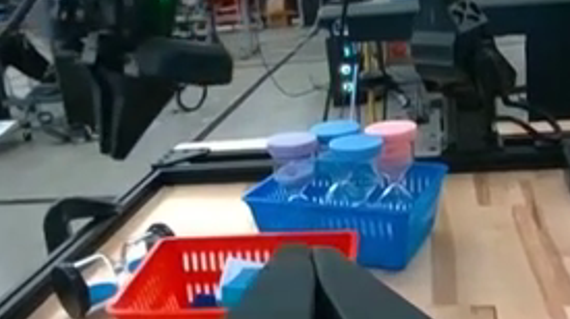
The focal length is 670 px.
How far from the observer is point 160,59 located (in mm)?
454

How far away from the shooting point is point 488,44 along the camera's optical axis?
0.715m

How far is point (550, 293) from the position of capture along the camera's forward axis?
472mm

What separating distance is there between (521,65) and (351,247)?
0.676m

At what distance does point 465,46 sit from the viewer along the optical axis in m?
0.690

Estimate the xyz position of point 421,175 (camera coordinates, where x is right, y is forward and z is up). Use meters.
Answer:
(0.120, 0.605, -0.014)

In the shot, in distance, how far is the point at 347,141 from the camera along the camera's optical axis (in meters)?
0.562

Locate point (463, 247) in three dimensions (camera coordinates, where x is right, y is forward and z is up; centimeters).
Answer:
(14.3, 55.1, -7.1)

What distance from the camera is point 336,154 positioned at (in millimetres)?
558

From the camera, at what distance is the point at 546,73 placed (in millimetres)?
1016

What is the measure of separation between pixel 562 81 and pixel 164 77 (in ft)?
2.430

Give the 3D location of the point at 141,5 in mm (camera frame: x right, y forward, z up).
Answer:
(-98, 453, 106)

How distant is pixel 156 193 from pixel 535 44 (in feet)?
1.989

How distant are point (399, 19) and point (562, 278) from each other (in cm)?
60.8

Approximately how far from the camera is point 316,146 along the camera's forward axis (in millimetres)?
580

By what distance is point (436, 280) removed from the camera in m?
0.506
